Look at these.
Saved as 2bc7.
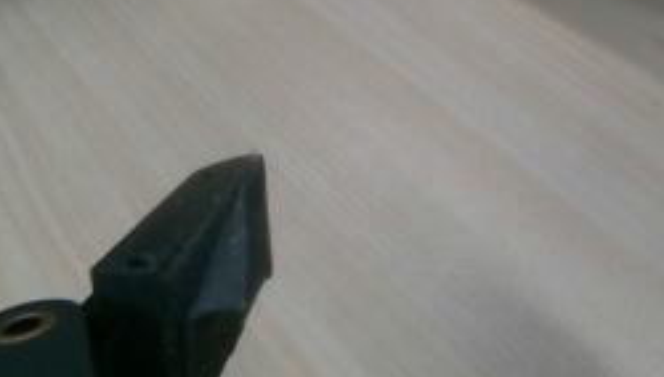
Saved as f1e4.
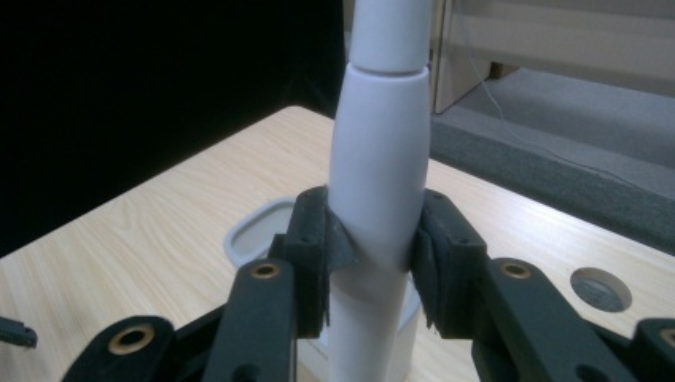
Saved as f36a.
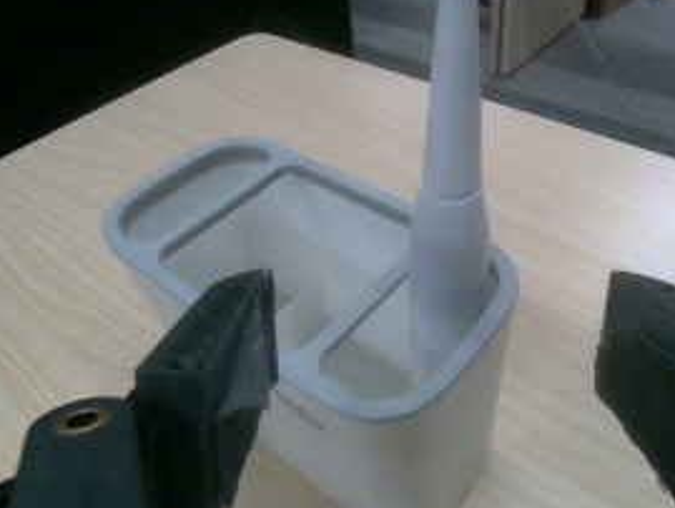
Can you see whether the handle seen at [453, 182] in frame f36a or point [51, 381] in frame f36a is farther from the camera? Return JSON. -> {"answer": "point [51, 381] in frame f36a"}
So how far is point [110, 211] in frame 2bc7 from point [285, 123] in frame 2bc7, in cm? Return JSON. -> {"answer_cm": 6.1}
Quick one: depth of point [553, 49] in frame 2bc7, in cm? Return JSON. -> {"answer_cm": 18.5}
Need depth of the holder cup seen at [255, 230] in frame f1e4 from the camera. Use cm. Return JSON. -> {"answer_cm": 28.4}
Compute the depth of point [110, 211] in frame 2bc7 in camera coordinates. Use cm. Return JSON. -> {"answer_cm": 19.5}
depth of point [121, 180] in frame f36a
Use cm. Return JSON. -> {"answer_cm": 42.9}
